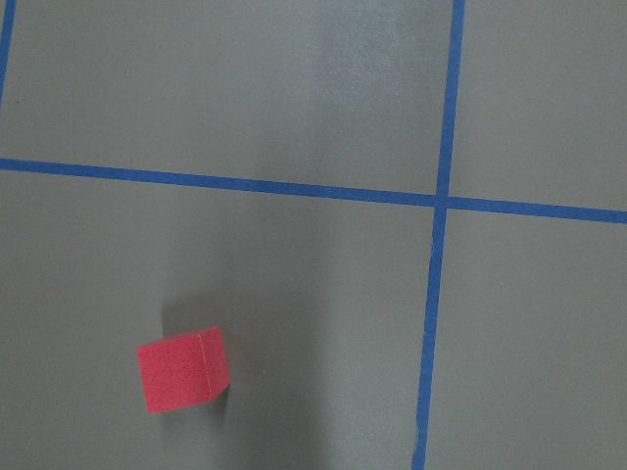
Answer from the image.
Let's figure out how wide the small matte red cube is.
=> 2.6 inches
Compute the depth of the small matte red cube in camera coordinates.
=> 13.1 inches
